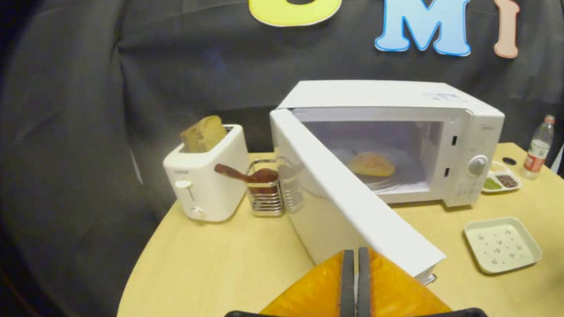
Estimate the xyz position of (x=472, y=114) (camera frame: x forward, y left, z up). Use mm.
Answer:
(331, -338, 91)

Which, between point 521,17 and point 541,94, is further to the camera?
point 541,94

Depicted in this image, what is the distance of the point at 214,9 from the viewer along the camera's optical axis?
0.634 metres

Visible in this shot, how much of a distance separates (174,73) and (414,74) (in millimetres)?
834

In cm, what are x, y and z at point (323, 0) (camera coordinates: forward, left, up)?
(60.4, -8.7, 56.3)

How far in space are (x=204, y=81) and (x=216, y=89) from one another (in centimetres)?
5.8

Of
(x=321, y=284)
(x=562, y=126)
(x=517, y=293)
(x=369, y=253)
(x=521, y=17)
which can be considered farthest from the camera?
(x=562, y=126)

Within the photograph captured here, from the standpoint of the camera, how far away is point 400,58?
2.213 feet

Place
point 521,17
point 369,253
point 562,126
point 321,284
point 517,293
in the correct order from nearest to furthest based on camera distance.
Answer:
point 321,284 → point 369,253 → point 517,293 → point 521,17 → point 562,126

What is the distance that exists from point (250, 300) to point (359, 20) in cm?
87.9

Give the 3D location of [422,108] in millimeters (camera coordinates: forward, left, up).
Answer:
(369, -246, 103)

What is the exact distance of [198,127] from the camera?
529 mm

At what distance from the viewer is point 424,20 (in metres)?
0.586

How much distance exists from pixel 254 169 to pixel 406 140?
0.429 meters

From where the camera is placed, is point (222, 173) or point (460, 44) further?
point (460, 44)

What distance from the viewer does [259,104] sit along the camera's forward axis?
778 mm

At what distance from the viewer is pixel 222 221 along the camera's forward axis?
556 millimetres

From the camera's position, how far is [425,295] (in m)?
0.076

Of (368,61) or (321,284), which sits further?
(368,61)

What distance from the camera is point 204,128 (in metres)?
0.535

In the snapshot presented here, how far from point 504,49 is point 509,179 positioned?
24.83 inches

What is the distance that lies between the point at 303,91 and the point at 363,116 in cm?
18.9

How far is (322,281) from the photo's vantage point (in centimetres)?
10.8
